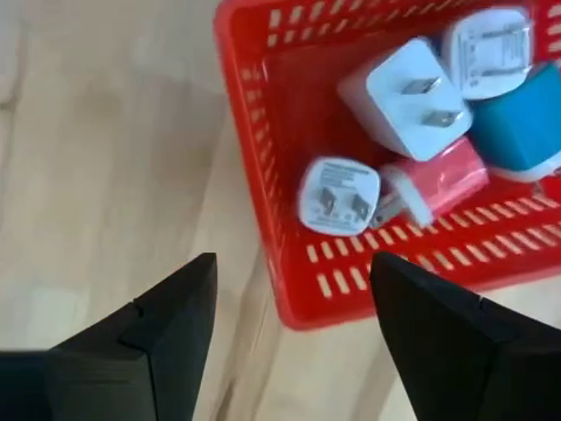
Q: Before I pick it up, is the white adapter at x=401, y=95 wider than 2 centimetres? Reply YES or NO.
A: YES.
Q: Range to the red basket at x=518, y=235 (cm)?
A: 15.9 centimetres.
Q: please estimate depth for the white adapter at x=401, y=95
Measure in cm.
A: 13.4 centimetres.
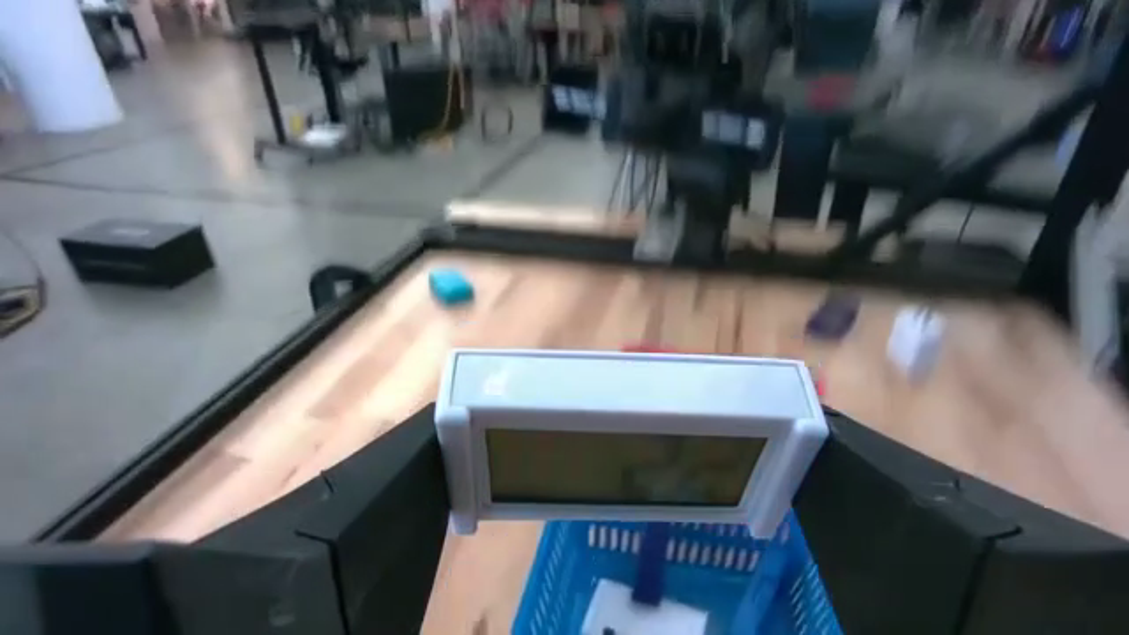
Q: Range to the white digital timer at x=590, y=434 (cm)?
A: 8.9 centimetres.
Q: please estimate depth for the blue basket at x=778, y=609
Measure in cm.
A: 32.3 centimetres.
